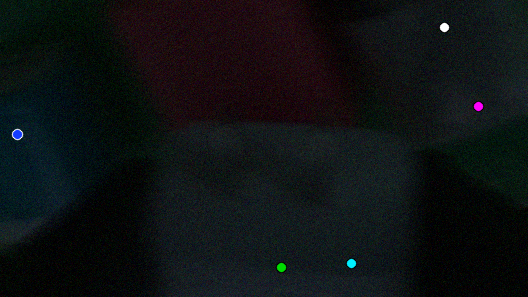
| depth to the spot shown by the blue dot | 122 mm |
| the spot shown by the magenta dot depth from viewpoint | 108 mm |
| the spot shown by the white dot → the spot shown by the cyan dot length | 40 mm |
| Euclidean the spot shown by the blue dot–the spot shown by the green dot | 61 mm |
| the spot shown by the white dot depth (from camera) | 102 mm |
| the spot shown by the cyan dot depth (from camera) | 88 mm |
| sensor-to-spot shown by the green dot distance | 89 mm |
